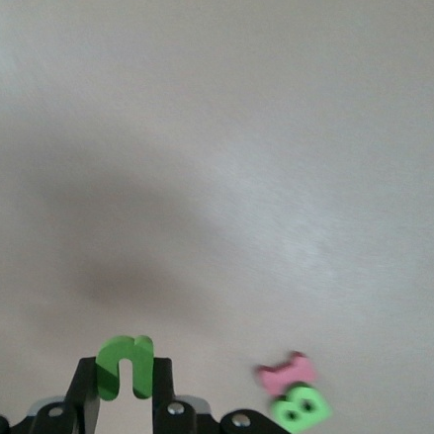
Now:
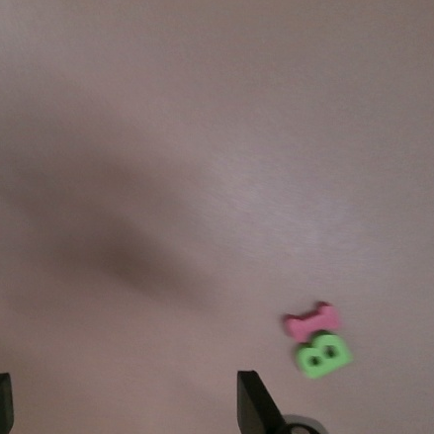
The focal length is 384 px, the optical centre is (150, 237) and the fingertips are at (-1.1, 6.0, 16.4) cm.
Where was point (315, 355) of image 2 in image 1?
[291, 409]
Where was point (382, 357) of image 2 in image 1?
[364, 410]
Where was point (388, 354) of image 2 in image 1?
[370, 407]
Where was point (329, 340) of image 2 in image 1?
[306, 393]
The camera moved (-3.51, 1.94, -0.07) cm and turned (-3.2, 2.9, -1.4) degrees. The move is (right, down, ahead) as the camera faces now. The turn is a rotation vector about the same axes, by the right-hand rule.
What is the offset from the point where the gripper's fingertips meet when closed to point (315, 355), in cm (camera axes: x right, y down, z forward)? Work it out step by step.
In image 1: (291, 409)
Lens distortion: small
Corrected for the turn = (291, 409) rotated by (3.2, -2.9, 1.4) degrees = (263, 384)
Parallax in x = 263 − 315 = -52 px
Pixels from centre = 263 − 150 = 113 px
Depth = (focal length × move right − pixels from centre × move ahead) ÷ parallax = (384 × (-3.51) − 113 × (-0.07)) ÷ (-52) = (-1347.84 − (-7.91)) ÷ (-52) = -1339.93 ÷ (-52) = 25.8 cm
Right of the camera = (x − centre x) × depth ÷ focal length = (315 − 150) × 25.8 ÷ 384 = 11.1 cm
Down from the camera = (y − centre y) × depth ÷ focal length = (355 − 237) × 25.8 ÷ 384 = 7.9 cm
Offset = (right, down, depth) − fingertips = (11.1, 7.9, 25.8) − (-1.1, 6.0, 16.4) = (12.2, 1.9, 9.4) cm
Is that point where the fingertips would close? no
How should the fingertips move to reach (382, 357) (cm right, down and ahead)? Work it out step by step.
In image 1: (364, 410)
Lens distortion: small
Corrected for the turn = (364, 410) rotated by (3.2, -2.9, 1.4) degrees = (331, 385)
Parallax in x = 331 − 382 = -51 px
Pixels from centre = 331 − 150 = 181 px
Depth = (focal length × move right − pixels from centre × move ahead) ÷ parallax = (384 × (-3.51) − 181 × (-0.07)) ÷ (-51) = (-1347.84 − (-12.67)) ÷ (-51) = -1335.17 ÷ (-51) = 26.2 cm
Right of the camera ≈ 16.0 cm
Down from the camera ≈ 8.3 cm
Offset = (right, down, depth) − fingertips = (16.0, 8.3, 26.2) − (-1.1, 6.0, 16.4) = (17.1, 2.3, 9.8) cm
Is that point where the fingertips would close? no
